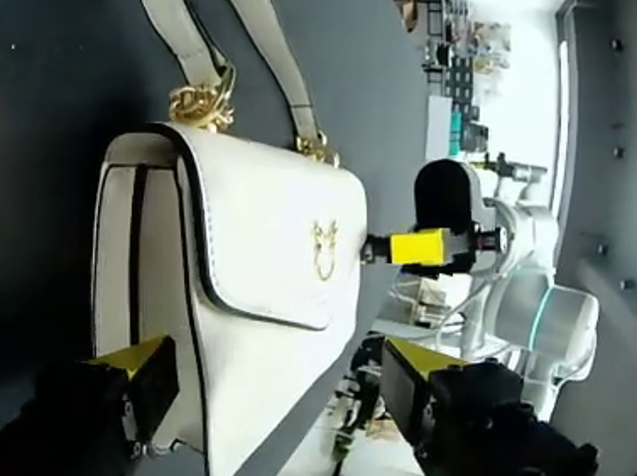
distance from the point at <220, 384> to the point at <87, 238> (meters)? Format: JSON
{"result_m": 0.073}
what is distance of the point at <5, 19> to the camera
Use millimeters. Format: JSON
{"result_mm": 61}
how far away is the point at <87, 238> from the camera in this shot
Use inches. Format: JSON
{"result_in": 4.5}
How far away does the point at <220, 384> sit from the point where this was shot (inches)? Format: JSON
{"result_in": 4.4}
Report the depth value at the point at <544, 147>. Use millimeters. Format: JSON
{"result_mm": 4276}
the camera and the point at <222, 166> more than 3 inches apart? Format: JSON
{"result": true}
